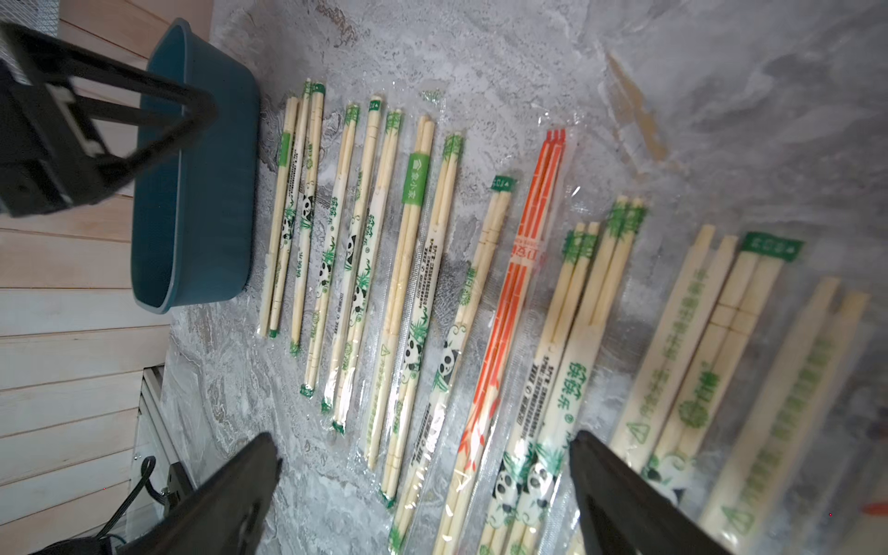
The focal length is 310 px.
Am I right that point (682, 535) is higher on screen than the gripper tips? No.
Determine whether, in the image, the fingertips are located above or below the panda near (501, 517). Above.
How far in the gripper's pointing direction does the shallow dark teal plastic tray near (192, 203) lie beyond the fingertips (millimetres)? About 189 millimetres.
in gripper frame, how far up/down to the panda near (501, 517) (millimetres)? Down by 70 millimetres.
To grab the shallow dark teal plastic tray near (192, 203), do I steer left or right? Left.
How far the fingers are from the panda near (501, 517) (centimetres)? About 8 centimetres.
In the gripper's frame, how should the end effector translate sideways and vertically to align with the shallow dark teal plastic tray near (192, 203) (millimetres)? Left by 197 millimetres; up by 22 millimetres.
